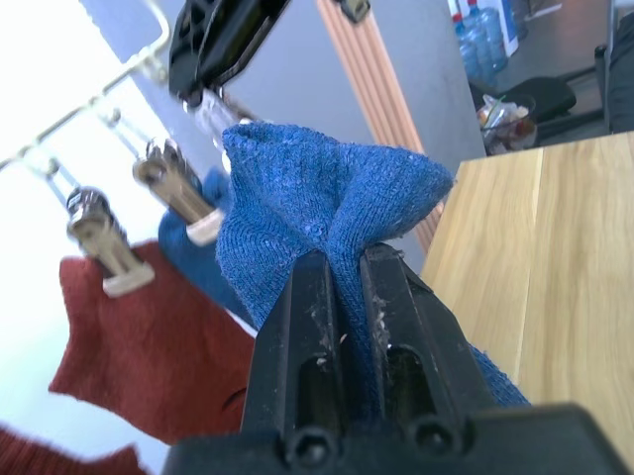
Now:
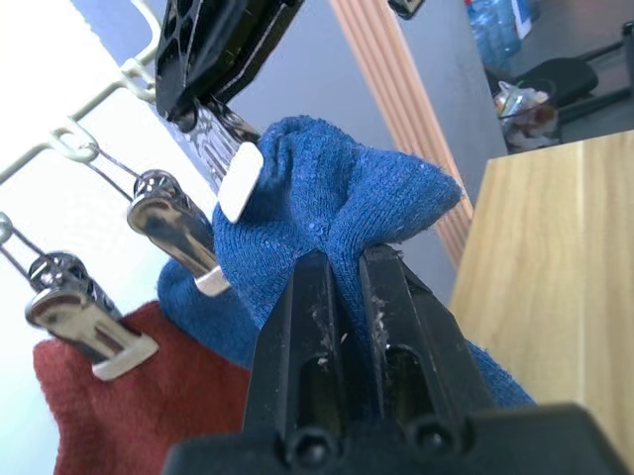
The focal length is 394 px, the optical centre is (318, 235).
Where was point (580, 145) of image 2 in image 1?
[540, 152]
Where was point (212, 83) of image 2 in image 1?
[215, 71]
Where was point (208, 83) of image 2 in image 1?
[212, 71]
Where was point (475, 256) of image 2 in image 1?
[441, 245]
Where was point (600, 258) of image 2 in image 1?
[547, 248]
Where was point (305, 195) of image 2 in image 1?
moved
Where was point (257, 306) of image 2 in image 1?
on the gripper
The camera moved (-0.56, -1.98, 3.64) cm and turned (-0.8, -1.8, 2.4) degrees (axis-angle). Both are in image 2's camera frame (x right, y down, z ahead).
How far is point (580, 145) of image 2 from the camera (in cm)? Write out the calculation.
In image 1: (540, 152)
Lens distortion: small
With the camera's turn undone = (540, 152) rotated by (0.8, 1.8, -2.4) degrees = (553, 135)
Disparity in x = 553 - 580 = -27 px
Pixels from centre = 553 - 318 = 235 px
Depth = (focal length · move right - pixels from centre · move ahead) / disparity = (394 · (-0.56) - 235 · 3.64) / (-27) = (-220.64 - 855.4) / (-27) = -1076.04 / (-27) = 39.9 cm
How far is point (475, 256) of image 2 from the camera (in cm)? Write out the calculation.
In image 1: (441, 245)
Lens distortion: small
With the camera's turn undone = (441, 245) rotated by (0.8, 1.8, -2.4) degrees = (455, 234)
Disparity in y = 234 - 256 = -22 px
Pixels from centre = 234 - 235 = -1 px
Depth = (focal length · move down - pixels from centre · move ahead) / disparity = (394 · (-1.98) - (-1) · 3.64) / (-22) = (-780.12 - (-3.64)) / (-22) = -776.48 / (-22) = 35.3 cm
